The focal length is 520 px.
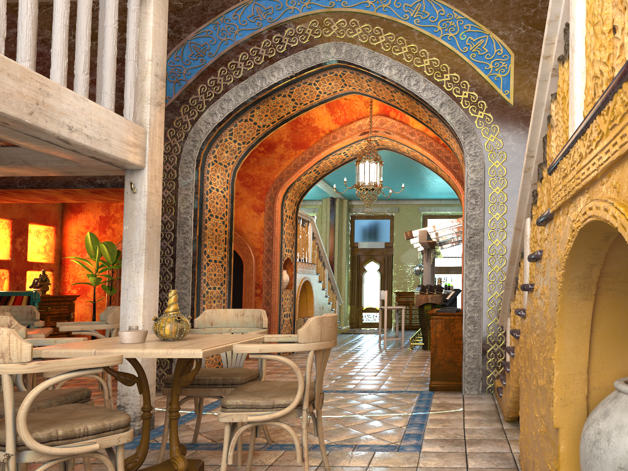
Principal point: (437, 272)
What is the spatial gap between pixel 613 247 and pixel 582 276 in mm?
195

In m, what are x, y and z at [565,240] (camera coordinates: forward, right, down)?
(2.42, 0.58, -0.15)

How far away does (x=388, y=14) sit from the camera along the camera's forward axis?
23.0ft

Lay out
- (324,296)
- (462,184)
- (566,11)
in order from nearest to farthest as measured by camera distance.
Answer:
1. (566,11)
2. (462,184)
3. (324,296)

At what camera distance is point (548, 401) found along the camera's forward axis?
2.77m

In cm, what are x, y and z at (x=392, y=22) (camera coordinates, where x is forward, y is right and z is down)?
(700, -70, -335)

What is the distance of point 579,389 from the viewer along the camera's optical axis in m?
2.49

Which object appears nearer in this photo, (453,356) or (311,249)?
(453,356)

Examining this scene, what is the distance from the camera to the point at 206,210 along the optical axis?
726 cm

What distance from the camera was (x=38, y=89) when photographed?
3623 mm

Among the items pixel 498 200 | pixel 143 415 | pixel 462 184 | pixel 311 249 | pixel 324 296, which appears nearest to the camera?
pixel 143 415

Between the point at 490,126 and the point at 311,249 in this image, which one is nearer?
the point at 490,126

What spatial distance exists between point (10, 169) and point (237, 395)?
3593 millimetres

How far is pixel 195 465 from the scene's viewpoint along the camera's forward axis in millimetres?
3620

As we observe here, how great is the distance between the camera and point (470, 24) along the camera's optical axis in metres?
6.93

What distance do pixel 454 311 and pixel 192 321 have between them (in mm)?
3488

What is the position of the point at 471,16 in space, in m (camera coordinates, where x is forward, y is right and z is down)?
(6.96, 0.36, -3.41)

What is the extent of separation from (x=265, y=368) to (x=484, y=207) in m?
3.58

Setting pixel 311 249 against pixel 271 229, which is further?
pixel 311 249

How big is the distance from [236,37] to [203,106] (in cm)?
103

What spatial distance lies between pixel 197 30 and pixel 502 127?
14.3ft

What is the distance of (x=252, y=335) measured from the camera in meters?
3.90

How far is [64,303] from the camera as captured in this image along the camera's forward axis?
9.63 metres
